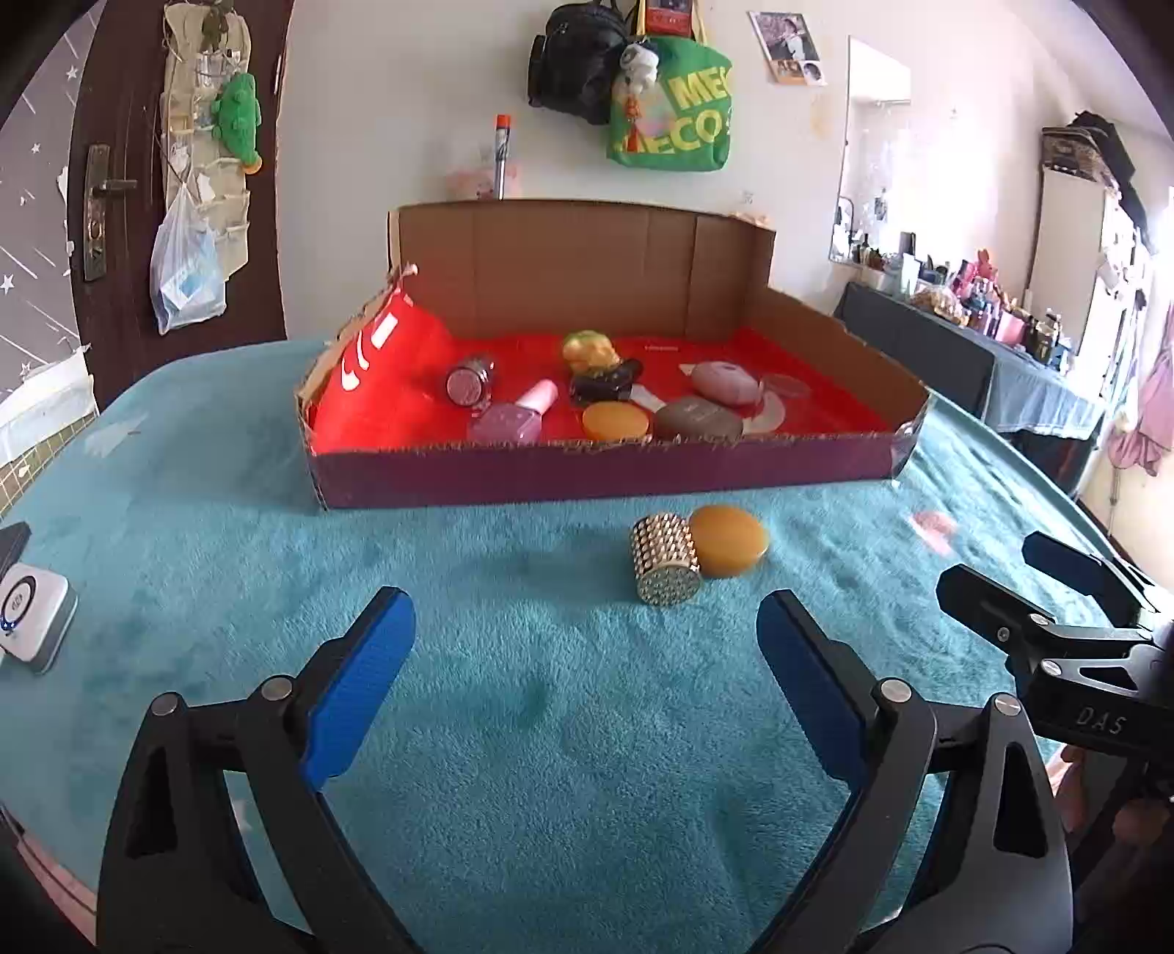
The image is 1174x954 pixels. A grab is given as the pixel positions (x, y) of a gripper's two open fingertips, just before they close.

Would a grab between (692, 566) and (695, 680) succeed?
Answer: No

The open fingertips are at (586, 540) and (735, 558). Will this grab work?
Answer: No

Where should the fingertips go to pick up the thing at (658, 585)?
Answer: [[619, 532], [701, 616]]

